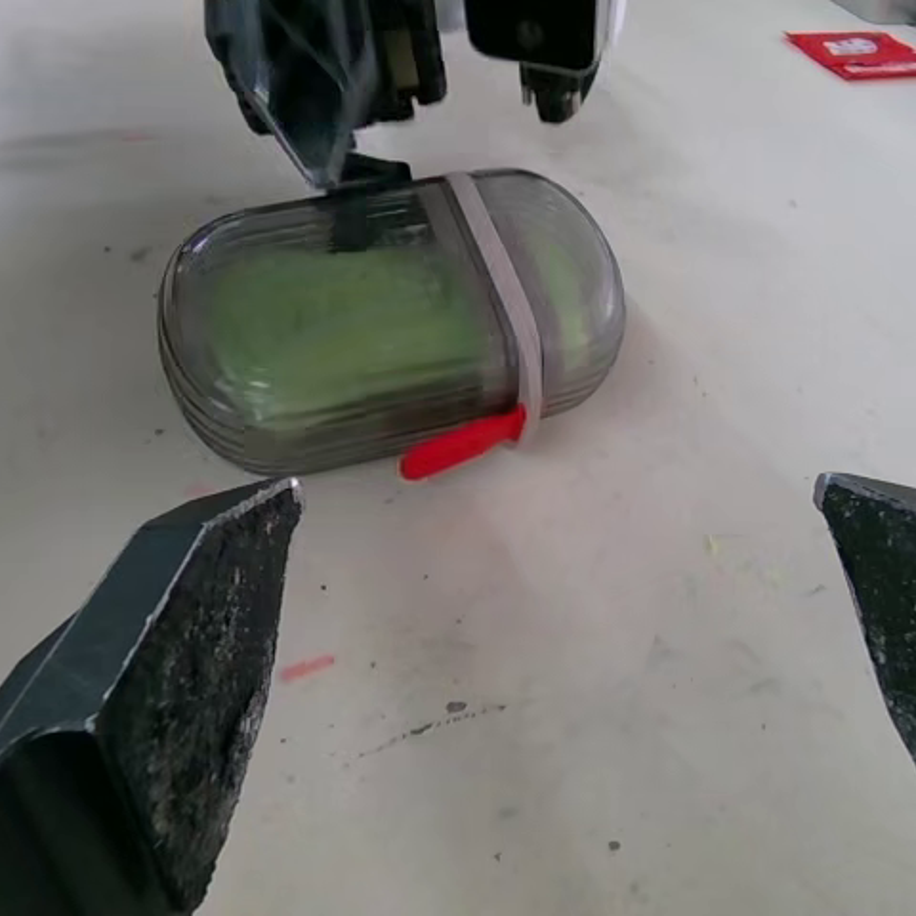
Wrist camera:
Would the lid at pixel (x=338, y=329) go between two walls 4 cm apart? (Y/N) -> N
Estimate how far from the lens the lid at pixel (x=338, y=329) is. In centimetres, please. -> 16.5
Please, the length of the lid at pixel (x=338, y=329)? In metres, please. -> 0.111
